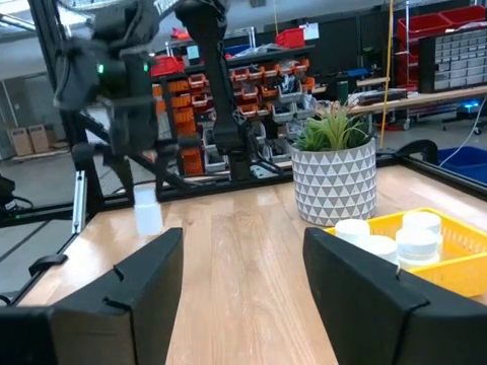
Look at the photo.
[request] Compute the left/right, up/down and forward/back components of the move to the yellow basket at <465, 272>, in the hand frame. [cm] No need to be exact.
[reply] 23 to the right, 13 down and 17 forward
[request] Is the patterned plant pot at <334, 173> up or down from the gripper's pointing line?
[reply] down
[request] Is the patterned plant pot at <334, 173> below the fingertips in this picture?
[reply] no
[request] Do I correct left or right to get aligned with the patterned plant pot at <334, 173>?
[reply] right
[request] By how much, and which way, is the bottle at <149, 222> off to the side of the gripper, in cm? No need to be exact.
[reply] 11 to the left
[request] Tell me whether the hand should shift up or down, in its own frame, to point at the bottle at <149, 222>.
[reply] down
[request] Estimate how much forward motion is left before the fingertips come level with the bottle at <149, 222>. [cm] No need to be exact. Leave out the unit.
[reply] 38
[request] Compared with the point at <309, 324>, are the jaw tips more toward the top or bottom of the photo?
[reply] top
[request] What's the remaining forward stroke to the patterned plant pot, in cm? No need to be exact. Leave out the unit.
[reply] 38
